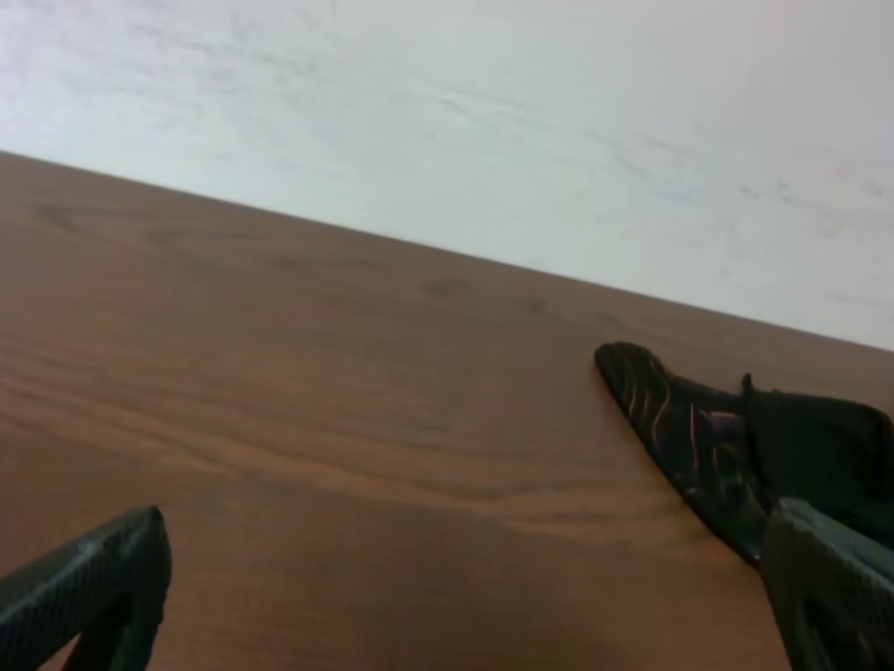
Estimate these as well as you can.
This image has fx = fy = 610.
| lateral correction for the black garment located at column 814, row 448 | right |
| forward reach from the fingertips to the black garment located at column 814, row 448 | 266mm |
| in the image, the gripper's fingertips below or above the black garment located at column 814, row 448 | below |
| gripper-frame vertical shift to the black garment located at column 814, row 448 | down 168mm |
